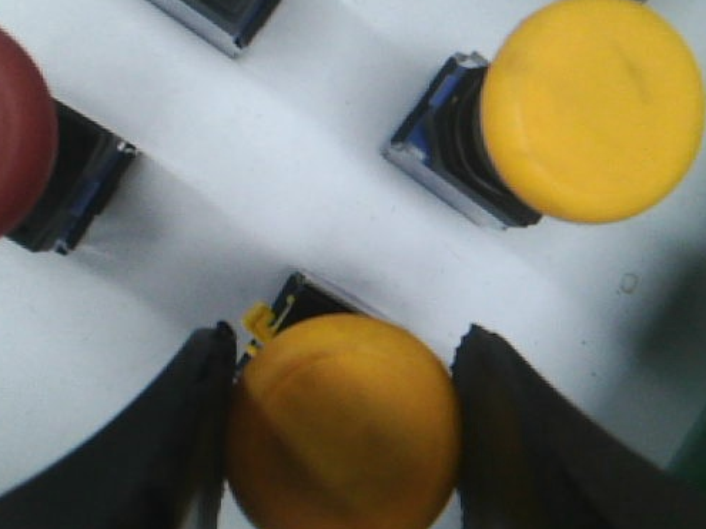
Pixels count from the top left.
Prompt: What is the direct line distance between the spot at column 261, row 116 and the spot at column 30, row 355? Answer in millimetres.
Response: 82 millimetres.

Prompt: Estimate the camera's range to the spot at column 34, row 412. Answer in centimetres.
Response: 17.6 centimetres.

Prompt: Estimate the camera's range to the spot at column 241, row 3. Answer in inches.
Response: 5.7 inches.

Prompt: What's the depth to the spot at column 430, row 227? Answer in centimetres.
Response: 19.1 centimetres.

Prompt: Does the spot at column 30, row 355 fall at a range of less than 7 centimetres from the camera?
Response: No.

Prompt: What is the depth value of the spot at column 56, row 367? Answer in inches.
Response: 6.9 inches.

